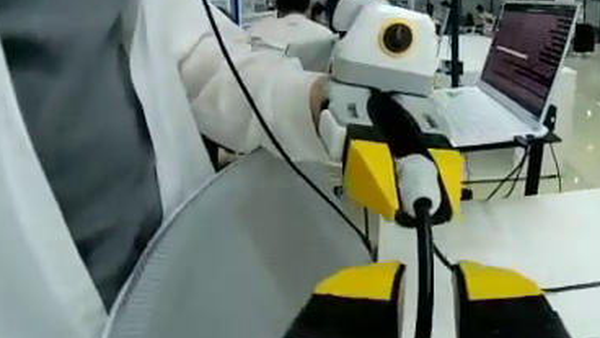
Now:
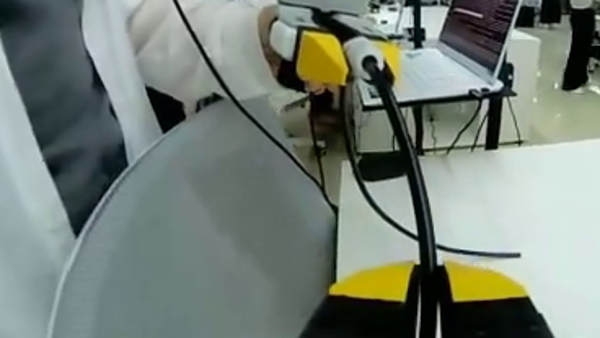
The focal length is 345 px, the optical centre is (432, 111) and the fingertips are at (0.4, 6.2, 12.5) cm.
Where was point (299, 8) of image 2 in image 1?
[354, 88]
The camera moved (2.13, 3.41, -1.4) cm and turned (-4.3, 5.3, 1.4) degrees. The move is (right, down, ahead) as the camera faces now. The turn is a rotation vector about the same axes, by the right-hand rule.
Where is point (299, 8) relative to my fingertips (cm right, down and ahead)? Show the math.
Match in image 1: (354, 88)
Lens distortion: too large to triangulate
Depth by eye ≈ 26.0 cm
Right of the camera ≈ -11.0 cm
Down from the camera ≈ -8.4 cm
Offset = (right, down, depth) - fingertips = (-11.0, -8.4, 26.0) - (0.4, 6.2, 12.5) = (-11.4, -14.6, 13.5) cm
Between the fingers? no
